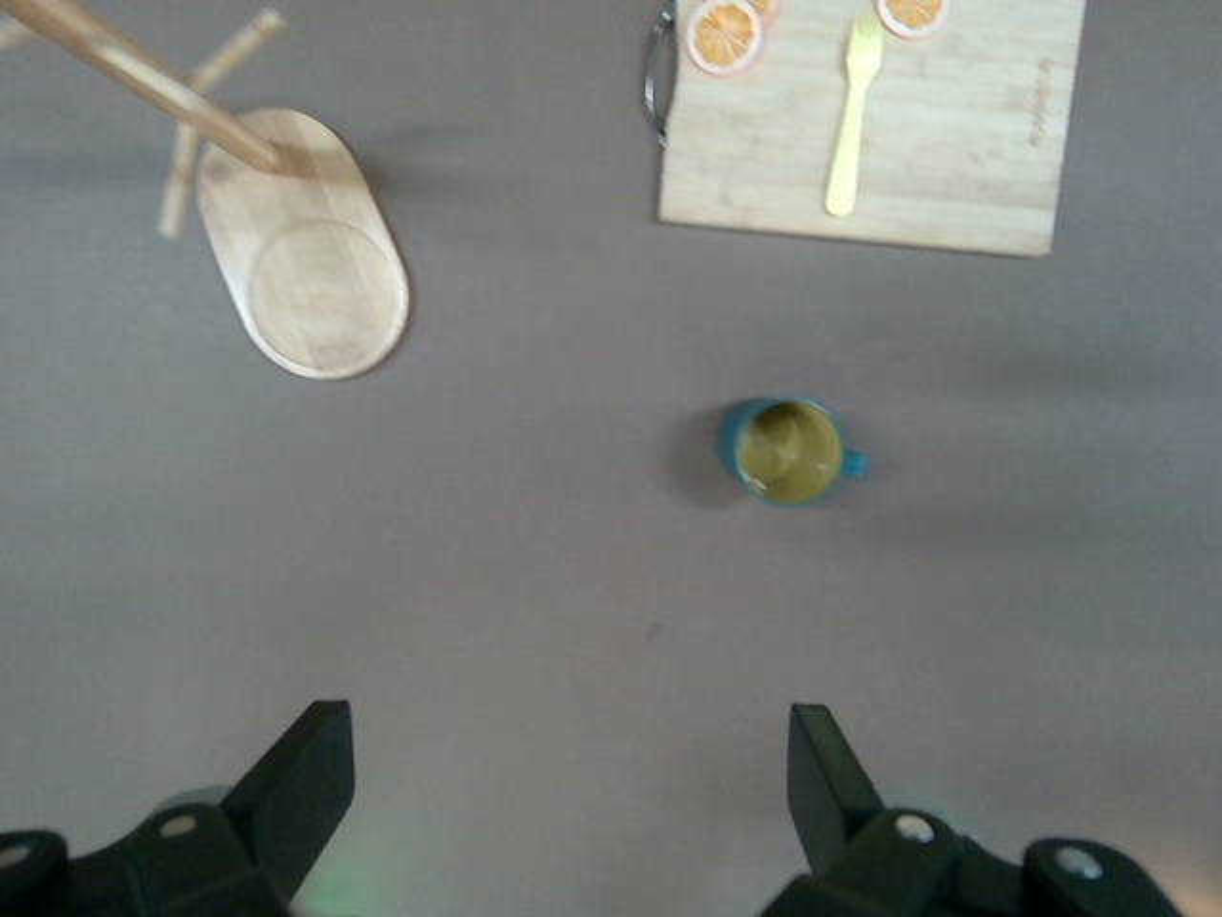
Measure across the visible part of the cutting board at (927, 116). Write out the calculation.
True span ~ 32.4 cm
Endpoints: (675, 95), (1065, 129)
Span in the image = sqrt((1065 - 675)**2 + (129 - 95)**2) = 391 px
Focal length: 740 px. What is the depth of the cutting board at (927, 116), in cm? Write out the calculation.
Depth = focal length * true span / span in the image = 740 * 32.4 / 391 = 61.3 cm
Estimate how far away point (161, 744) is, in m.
0.653
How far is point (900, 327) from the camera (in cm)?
63.6
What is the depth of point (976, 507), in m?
0.658
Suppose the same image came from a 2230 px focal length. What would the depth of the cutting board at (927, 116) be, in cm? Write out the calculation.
Depth = focal length * true span / span in the image = 2230 * 32.4 / 391 = 184.8 cm
